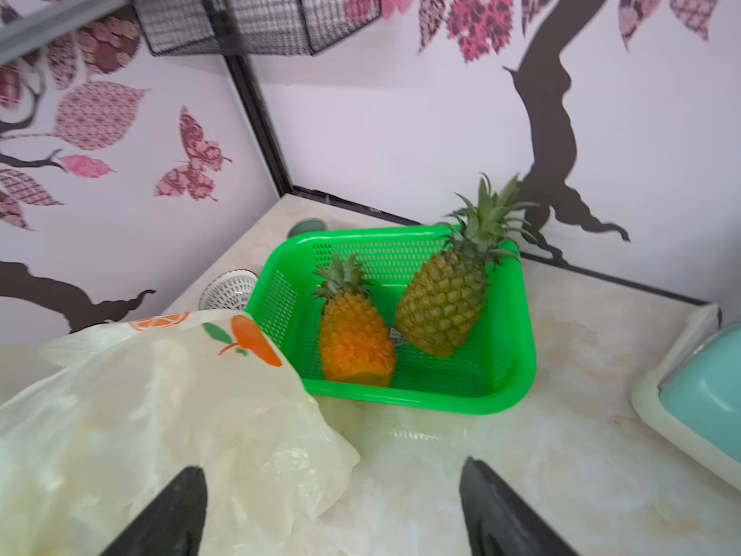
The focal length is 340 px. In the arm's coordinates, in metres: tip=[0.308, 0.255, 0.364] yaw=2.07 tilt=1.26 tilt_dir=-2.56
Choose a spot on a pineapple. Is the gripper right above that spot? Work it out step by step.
Pineapple: at (355, 333)
Spot straight below the gripper: below the image
Offset right in the image: about -0.033 m
Offset up in the image: about 0.234 m
Image right, in the arm's axes = (cos(yaw), sin(yaw)) = (cos(2.07), sin(2.07)) = (-0.479, 0.878)
Image up, in the arm's axes = (-sin(yaw), cos(yaw)) = (-0.878, -0.479)
Move = offset right * image right + offset up * image up = -0.033 * (-0.479, 0.878) + 0.234 * (-0.878, -0.479) = (-0.190, -0.141) m
Target = tip + move = (0.308, 0.255) + (-0.190, -0.141) = (0.118, 0.114) m
Length of the move = sqrt((-0.190)^2 + (-0.141)^2) = 0.237 m
Lined up (within 0.02 m)? 0.237 >= 0.02, so no
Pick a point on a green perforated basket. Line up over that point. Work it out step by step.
Green perforated basket: at (482, 379)
Spot straight below the gripper: below the image
Offset right in the image: about 0.120 m
Offset up in the image: about 0.209 m
Image right, in the arm's axes = (cos(yaw), sin(yaw)) = (cos(2.07), sin(2.07)) = (-0.479, 0.878)
Image up, in the arm's axes = (-sin(yaw), cos(yaw)) = (-0.878, -0.479)
Move = offset right * image right + offset up * image up = 0.120 * (-0.479, 0.878) + 0.209 * (-0.878, -0.479) = (-0.241, 0.005) m
Target = tip + move = (0.308, 0.255) + (-0.241, 0.005) = (0.067, 0.260) m
Length of the move = sqrt((-0.241)^2 + 0.005^2) = 0.241 m
Lined up to begin with (within 0.02 m)? 0.241 >= 0.02, so no
